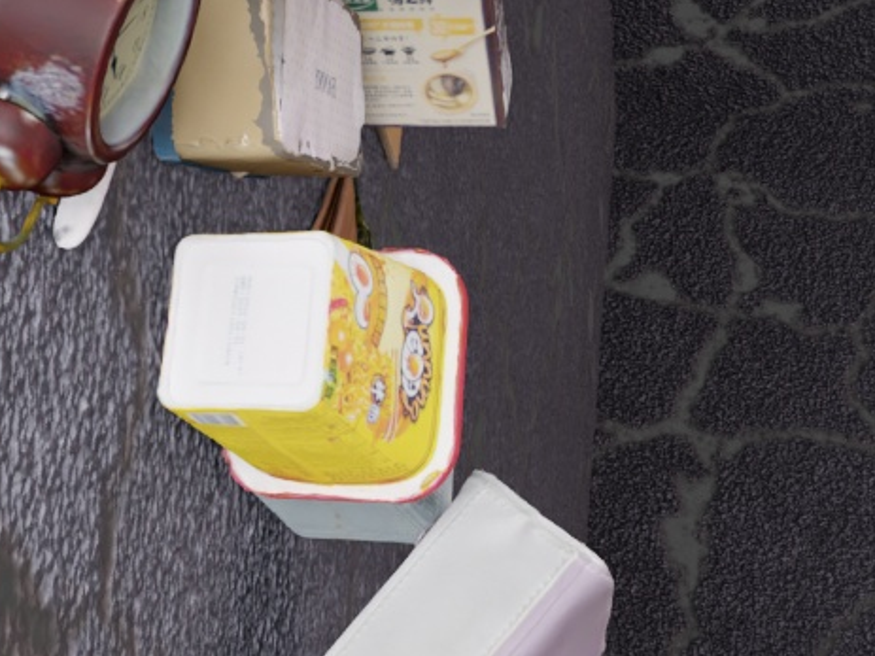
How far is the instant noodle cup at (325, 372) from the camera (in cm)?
76.2
